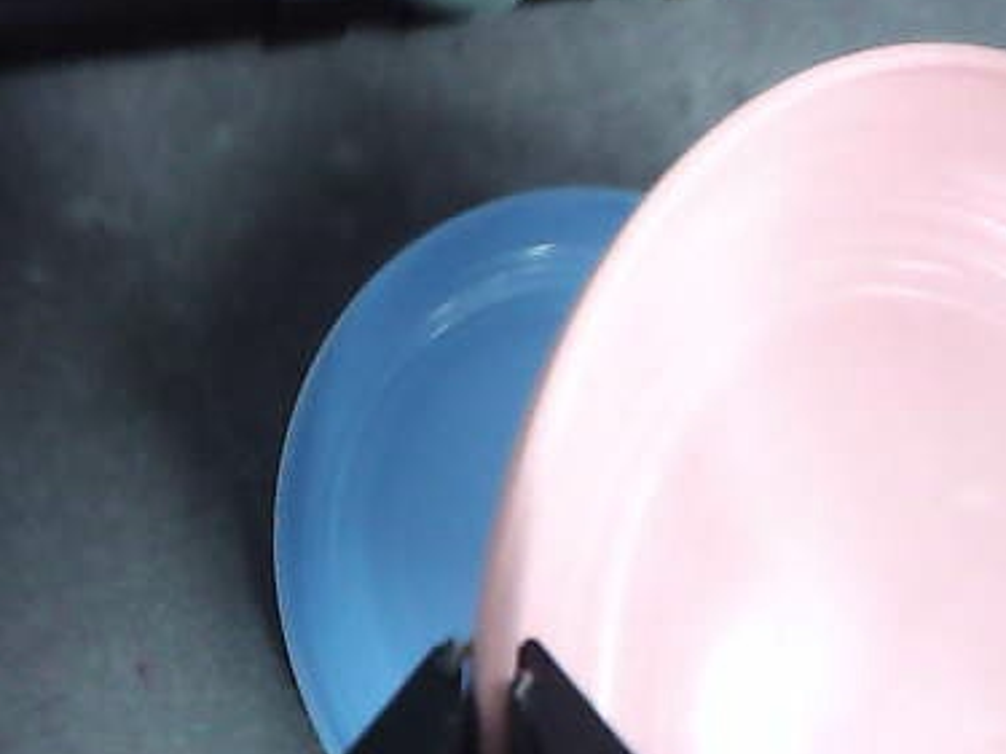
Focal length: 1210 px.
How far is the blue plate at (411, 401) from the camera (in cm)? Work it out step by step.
True size ≈ 13.9 cm
Opposite edges: (309, 711), (505, 200)
Apparent size = √((505 - 309)² + (711 - 200)²) = 547 px
Distance = focal length × true size / apparent size = 1210 × 13.9 / 547 = 30.7 cm
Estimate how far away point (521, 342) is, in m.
0.341
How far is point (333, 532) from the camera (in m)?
0.295
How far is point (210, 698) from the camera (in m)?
0.290
